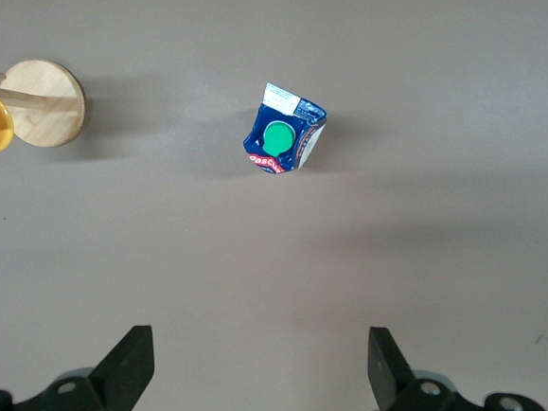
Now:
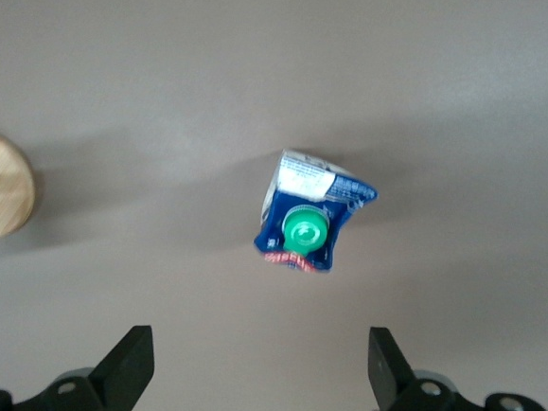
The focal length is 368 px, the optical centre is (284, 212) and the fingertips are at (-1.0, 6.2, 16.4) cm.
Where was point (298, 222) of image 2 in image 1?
[274, 131]
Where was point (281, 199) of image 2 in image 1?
[264, 111]
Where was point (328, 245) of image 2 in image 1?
[292, 149]
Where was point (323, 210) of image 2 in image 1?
[291, 125]
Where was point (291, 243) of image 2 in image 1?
[268, 146]
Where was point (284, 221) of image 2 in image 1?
[265, 130]
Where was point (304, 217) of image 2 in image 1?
[279, 128]
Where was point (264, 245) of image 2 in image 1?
[250, 147]
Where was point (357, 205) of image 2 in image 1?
[313, 121]
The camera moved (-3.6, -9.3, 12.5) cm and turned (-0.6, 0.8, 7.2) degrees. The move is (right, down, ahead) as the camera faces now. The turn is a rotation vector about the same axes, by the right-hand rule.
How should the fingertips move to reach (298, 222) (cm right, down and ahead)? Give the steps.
Match in image 1: (274, 131)
Lens distortion: small
Corrected for the turn = (274, 131) rotated by (0.6, -0.8, -7.2) degrees = (258, 129)
Parallax in y = 129 - 222 = -93 px
Pixels from centre = 129 - 212 = -83 px
Depth = (focal length · move down - pixels from centre · move ahead) / parallax = (368 · (-9.3) - (-83) · 12.5) / (-93) = (-3422.4 - (-1037.5)) / (-93) = -2384.9 / (-93) = 25.6 cm
Right of the camera = (x - centre x) · depth / focal length = (298 - 284) · 25.6 / 368 = 1.0 cm
Down from the camera = (y - centre y) · depth / focal length = (222 - 212) · 25.6 / 368 = 0.7 cm
From the fingertips = (right, down, depth) - fingertips = (1.0, 0.7, 25.6) - (-1.0, 6.2, 16.4) = (2.0, -5.5, 9.2) cm
Between the fingers? no
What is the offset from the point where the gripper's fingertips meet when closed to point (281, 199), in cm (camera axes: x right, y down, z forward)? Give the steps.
Match in image 1: (264, 111)
Lens distortion: small
Corrected for the turn = (264, 111) rotated by (0.6, -0.8, -7.2) degrees = (246, 110)
Parallax in y = 110 - 199 = -89 px
Pixels from centre = 110 - 212 = -102 px
Depth = (focal length · move down - pixels from centre · move ahead) / parallax = (368 · (-9.3) - (-102) · 12.5) / (-89) = (-3422.4 - (-1275)) / (-89) = -2147.4 / (-89) = 24.1 cm
Right of the camera = (x - centre x) · depth / focal length = (281 - 284) · 24.1 / 368 = -0.2 cm
Down from the camera = (y - centre y) · depth / focal length = (199 - 212) · 24.1 / 368 = -0.9 cm
From the fingertips = (right, down, depth) - fingertips = (-0.2, -0.9, 24.1) - (-1.0, 6.2, 16.4) = (0.8, -7.1, 7.7) cm
Between the fingers? no
